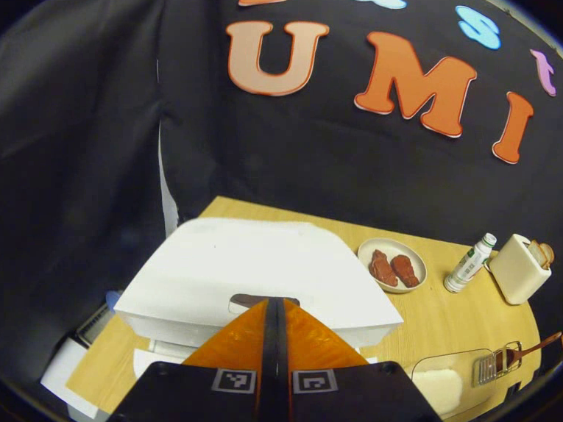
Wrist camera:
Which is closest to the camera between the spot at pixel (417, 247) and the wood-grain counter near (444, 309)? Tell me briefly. The wood-grain counter near (444, 309) sits closer.
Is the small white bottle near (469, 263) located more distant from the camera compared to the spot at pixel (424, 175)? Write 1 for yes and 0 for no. 0
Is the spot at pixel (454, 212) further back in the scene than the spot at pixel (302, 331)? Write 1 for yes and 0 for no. 1
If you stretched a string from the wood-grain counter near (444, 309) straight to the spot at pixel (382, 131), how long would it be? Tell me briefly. My estimate is 21.9 inches.
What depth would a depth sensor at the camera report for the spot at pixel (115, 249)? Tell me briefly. That's 29.7 inches.
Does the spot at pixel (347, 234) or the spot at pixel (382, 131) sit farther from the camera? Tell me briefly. That's the spot at pixel (347, 234).
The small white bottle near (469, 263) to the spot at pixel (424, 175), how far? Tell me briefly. I'd say 12.4 inches.
